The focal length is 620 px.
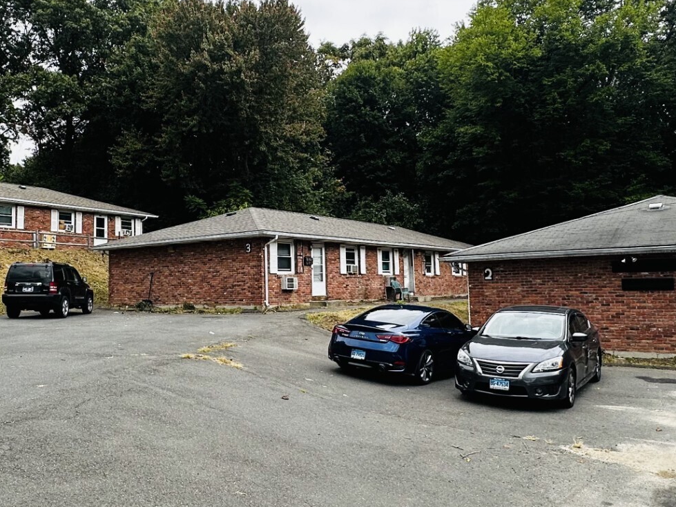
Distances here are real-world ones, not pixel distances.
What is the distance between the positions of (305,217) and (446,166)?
13.7 meters

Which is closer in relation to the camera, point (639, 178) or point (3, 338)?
point (3, 338)

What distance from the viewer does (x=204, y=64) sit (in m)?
34.9

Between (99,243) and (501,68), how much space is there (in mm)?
23150

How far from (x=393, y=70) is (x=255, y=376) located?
3926cm

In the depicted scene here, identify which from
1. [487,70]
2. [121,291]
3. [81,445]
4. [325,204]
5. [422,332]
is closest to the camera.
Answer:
[81,445]

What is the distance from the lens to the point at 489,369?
32.9 feet

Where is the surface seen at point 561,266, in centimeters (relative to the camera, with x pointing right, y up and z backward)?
(615, -34, -1795)

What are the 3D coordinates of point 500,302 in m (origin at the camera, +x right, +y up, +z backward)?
(4.71, -1.42, -18.87)

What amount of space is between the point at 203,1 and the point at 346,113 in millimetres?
13564

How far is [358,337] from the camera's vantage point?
11643mm

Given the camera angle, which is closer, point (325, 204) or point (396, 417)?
point (396, 417)

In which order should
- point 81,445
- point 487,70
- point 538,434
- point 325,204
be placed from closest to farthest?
point 81,445, point 538,434, point 487,70, point 325,204

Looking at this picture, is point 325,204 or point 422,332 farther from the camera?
point 325,204

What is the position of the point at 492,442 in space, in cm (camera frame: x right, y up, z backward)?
(181, -223, -767)

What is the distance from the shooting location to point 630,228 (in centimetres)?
1822

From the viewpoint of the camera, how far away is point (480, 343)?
10.8 m

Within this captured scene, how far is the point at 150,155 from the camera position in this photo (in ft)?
126

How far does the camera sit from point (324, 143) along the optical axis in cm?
4641

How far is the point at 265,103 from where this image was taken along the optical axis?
120 ft

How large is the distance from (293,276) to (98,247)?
10.4 m

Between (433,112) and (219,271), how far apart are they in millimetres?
27523

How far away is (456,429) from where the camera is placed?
26.9 feet
